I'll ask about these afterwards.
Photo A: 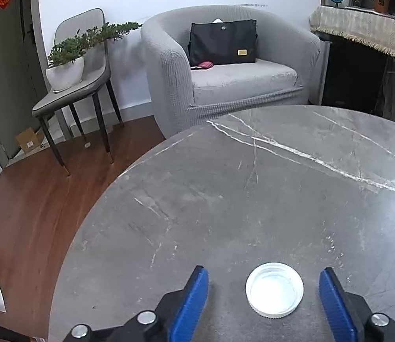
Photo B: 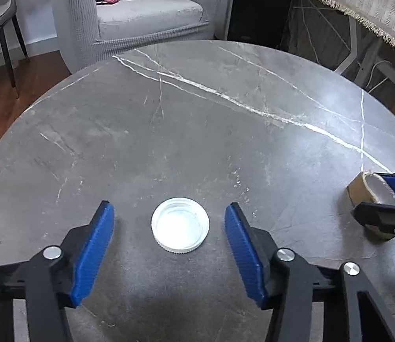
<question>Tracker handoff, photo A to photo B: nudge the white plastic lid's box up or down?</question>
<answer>up</answer>
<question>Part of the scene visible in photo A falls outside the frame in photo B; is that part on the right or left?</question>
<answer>left</answer>
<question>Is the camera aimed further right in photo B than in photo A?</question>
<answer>yes</answer>
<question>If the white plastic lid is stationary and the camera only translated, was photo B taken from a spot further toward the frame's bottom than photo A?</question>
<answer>yes</answer>
